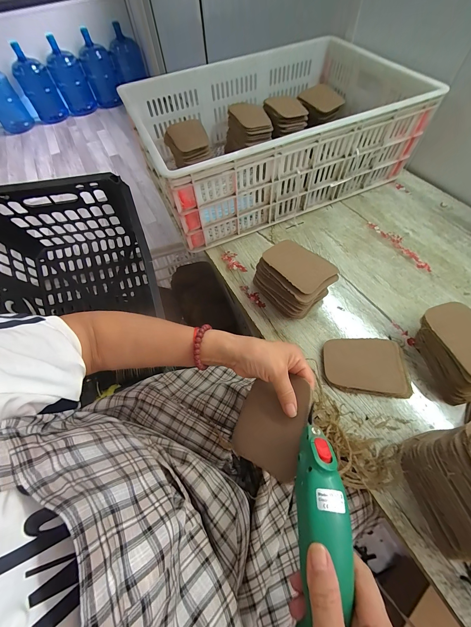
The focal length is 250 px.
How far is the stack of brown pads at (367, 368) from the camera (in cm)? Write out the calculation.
Opposite edges: (322, 362), (408, 371)
True span ≈ 14.0 cm
Span in pixels = √((408 - 322)² + (371 - 362)²) = 86 px
Depth = focal length · true span / span in pixels = 250 · 14.0 / 86 = 40.7 cm
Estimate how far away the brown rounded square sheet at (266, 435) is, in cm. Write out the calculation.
Opposite edges: (299, 377), (276, 480)
True span ≈ 13.1 cm
Span in pixels = √((299 - 276)² + (480 - 377)²) = 106 px
Depth = focal length · true span / span in pixels = 250 · 13.1 / 106 = 30.9 cm
